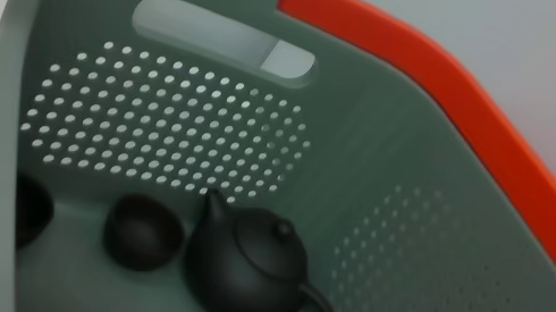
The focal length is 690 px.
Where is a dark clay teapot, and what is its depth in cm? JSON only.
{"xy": [253, 271], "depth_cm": 40.0}
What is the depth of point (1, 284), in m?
0.171
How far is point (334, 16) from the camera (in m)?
0.376
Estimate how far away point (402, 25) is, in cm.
39.8
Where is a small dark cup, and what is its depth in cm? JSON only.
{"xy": [141, 232], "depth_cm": 41.3}
